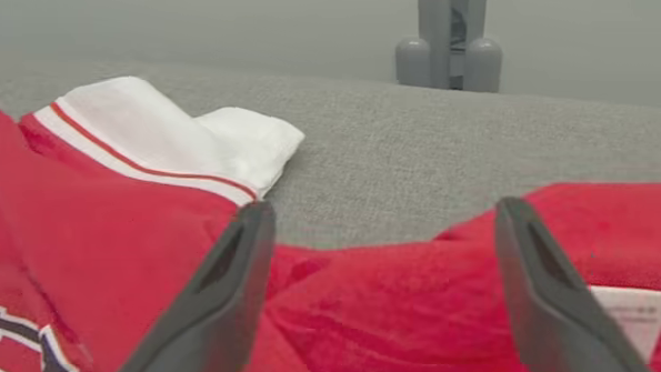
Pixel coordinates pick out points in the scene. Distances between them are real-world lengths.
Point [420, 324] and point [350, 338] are 0.019 m apart.
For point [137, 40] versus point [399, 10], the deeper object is point [137, 40].
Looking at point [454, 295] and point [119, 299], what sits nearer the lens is point [454, 295].
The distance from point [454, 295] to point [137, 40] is 0.613 m.
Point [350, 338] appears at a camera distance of 0.146 m.
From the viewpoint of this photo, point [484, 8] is 0.535 m away.
